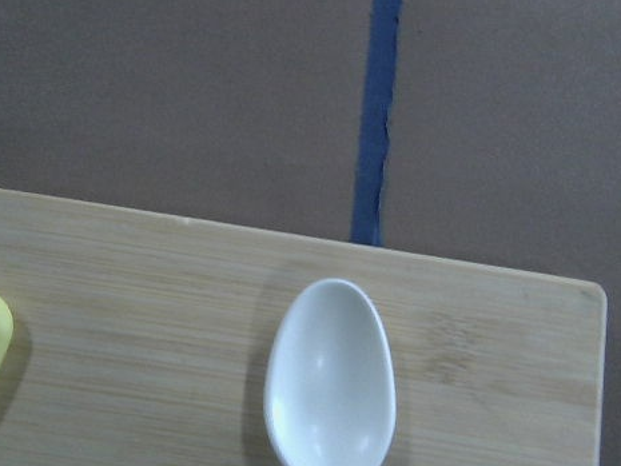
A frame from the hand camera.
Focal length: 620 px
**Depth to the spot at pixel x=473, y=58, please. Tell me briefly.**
Estimated at 0.207 m.

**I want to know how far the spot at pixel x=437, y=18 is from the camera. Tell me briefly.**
0.210 m from the camera.

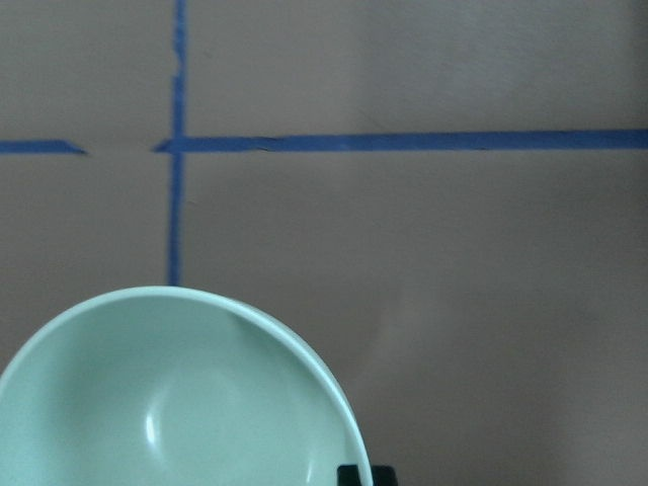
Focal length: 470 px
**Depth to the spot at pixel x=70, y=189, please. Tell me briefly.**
Estimated at 0.333 m.

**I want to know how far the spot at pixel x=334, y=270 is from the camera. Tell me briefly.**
0.281 m from the camera.

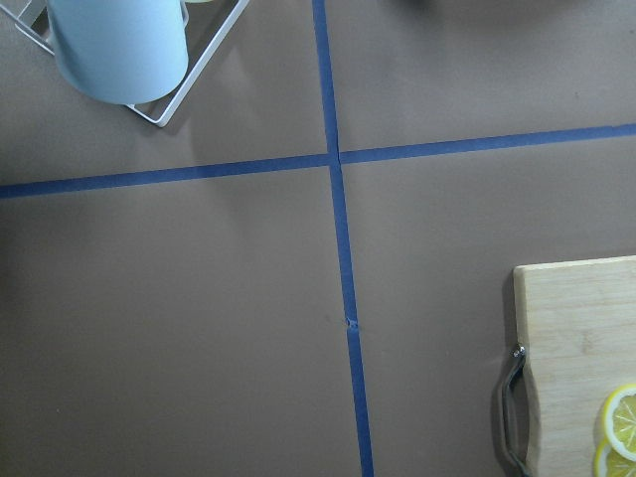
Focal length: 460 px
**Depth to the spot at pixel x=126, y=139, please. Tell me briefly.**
Estimated at 0.359 m.

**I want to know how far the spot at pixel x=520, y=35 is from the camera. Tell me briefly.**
0.377 m from the camera.

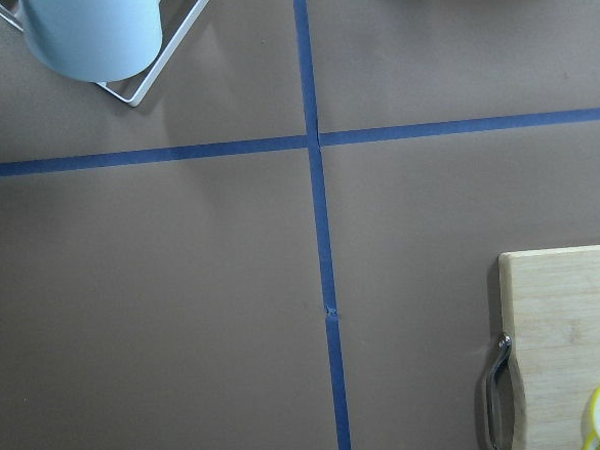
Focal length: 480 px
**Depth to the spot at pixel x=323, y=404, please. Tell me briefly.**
Estimated at 0.367 m.

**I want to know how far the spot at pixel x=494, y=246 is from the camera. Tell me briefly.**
0.377 m from the camera.

